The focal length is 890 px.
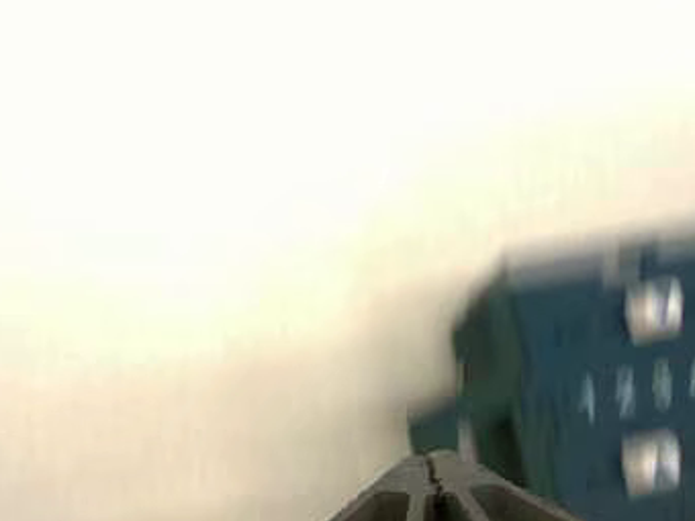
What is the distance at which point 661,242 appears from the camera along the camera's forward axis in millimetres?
355

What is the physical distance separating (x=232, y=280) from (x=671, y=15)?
272mm

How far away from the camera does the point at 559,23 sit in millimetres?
473

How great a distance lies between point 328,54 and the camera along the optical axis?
46.2 cm

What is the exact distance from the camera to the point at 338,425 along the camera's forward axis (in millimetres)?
414

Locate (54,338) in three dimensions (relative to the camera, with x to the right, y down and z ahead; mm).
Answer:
(-138, 37, 419)

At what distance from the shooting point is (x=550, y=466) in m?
0.328

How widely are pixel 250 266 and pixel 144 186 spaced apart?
0.066 m

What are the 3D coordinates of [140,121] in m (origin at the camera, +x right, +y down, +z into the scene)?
(-0.102, -0.068, 0.448)

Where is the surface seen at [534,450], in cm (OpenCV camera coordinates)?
(7.1, 7.2, 32.9)

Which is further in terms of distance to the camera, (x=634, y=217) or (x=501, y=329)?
(x=634, y=217)

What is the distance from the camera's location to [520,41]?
46.9cm

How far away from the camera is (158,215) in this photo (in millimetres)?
439

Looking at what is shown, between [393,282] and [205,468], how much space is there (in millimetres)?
126

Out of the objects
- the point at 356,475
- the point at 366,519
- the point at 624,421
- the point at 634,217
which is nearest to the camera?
the point at 366,519

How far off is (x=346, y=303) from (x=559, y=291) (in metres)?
0.119

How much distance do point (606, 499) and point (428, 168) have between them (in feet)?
0.635

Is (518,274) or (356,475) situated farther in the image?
(356,475)

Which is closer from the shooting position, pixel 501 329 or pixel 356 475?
pixel 501 329

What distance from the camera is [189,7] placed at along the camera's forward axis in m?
0.464

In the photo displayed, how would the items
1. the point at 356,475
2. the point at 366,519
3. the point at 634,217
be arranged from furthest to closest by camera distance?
the point at 634,217
the point at 356,475
the point at 366,519

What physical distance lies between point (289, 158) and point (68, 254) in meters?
0.117

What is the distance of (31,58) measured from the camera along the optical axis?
45.2 centimetres
